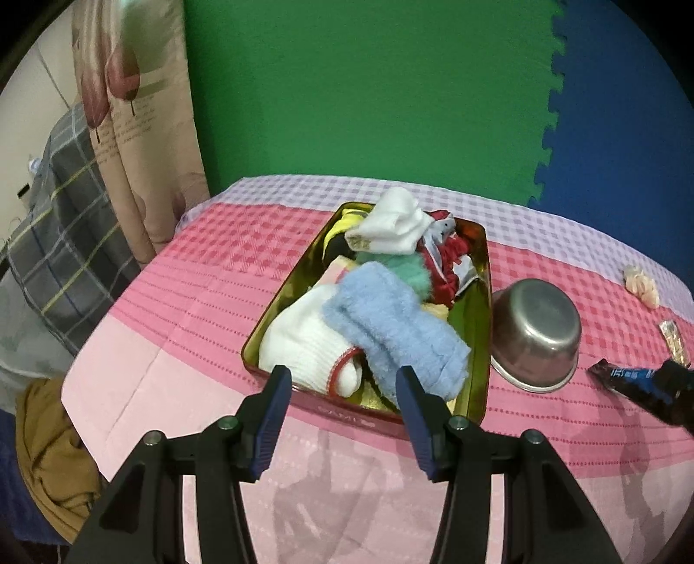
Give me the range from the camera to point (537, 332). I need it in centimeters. 18.1 centimeters
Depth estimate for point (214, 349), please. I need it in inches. 9.6 inches
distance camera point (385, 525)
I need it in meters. 0.135 meters
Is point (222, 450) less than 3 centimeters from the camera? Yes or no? no
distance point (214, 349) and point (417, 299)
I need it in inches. 7.8 inches
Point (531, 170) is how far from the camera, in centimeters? 35.3 centimeters
